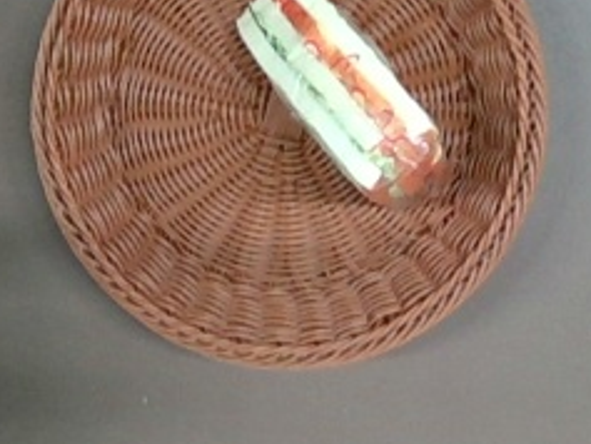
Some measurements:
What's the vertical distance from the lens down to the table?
606 mm
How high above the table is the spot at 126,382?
0 mm
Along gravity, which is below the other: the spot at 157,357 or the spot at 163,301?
the spot at 157,357
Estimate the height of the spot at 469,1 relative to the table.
35 mm
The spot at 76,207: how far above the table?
52 mm
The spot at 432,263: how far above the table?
35 mm
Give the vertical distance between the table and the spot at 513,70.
51 mm
